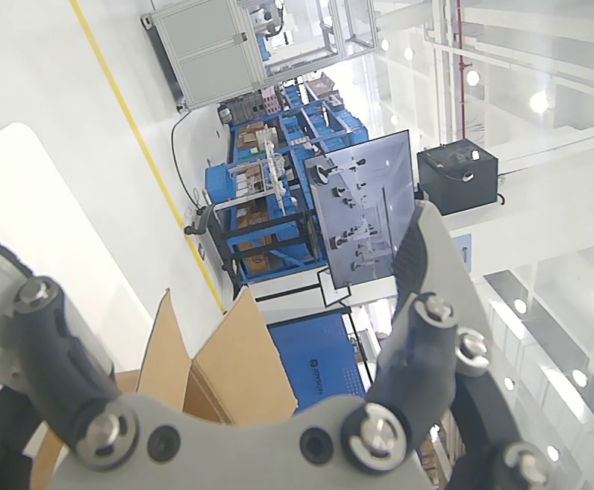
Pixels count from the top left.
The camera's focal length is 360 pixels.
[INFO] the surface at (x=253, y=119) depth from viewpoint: 19.5ft
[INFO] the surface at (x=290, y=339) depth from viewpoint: 13.8ft
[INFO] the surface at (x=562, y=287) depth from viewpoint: 17.0ft
